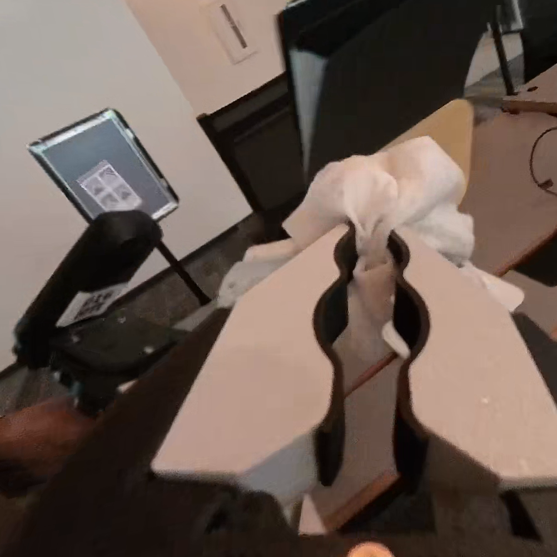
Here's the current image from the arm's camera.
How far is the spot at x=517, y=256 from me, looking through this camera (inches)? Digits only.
30.5
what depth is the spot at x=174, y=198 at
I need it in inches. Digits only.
57.4
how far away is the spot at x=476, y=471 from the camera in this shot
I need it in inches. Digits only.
2.4
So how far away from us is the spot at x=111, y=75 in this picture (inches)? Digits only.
121.1
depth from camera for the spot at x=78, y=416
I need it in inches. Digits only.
12.5
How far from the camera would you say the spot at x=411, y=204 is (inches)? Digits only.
5.1
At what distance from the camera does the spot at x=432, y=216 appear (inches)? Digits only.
5.4
